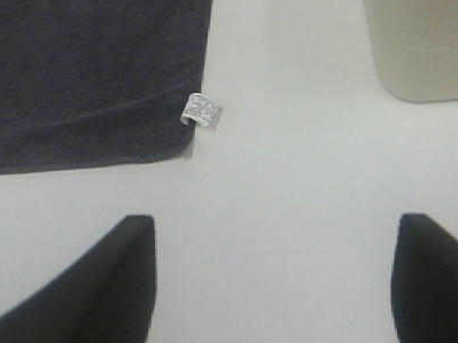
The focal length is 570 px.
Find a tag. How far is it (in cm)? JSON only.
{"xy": [201, 110], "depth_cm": 47.6}
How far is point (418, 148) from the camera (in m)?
0.443
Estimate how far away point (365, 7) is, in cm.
53.2
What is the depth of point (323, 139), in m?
0.455
